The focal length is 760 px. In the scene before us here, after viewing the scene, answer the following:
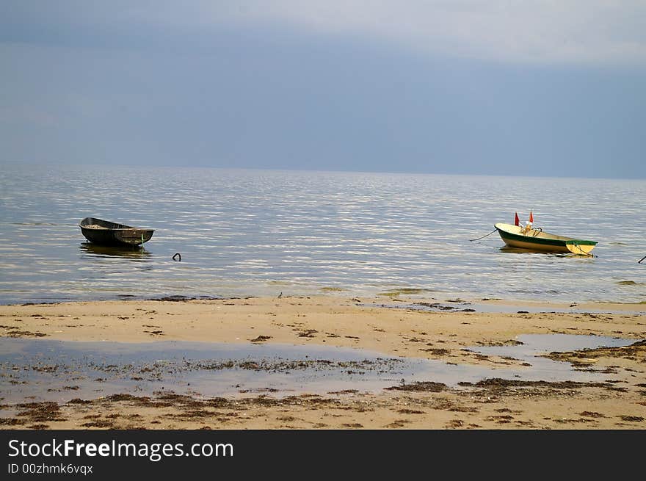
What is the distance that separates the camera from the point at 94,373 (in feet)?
45.7

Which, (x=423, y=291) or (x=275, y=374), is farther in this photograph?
(x=423, y=291)

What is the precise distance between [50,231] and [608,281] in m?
37.3

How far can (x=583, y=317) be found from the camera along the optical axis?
23203 millimetres

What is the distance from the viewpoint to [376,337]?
18.6m

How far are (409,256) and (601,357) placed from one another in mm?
28917

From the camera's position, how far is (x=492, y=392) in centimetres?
1318

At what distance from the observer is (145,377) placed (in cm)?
1373

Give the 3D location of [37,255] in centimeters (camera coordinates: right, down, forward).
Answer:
(-1486, 80, 3962)

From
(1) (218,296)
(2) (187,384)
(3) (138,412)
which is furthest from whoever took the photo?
(1) (218,296)

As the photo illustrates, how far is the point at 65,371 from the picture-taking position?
46.0ft

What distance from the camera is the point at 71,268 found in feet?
115

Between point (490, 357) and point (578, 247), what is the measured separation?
35.6m

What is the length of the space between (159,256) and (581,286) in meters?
21.7

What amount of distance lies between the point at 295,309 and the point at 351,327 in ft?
12.2

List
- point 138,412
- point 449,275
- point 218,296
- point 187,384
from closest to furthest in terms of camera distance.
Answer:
point 138,412
point 187,384
point 218,296
point 449,275

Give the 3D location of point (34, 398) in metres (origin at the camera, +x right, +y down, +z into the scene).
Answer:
(-4.58, 2.51, 12.12)

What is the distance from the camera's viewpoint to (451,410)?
11836 mm

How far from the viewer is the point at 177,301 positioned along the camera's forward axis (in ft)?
82.9

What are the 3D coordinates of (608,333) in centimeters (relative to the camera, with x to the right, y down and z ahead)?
(759, 247, 2023)

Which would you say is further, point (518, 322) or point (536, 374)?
point (518, 322)

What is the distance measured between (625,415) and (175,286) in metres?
21.7
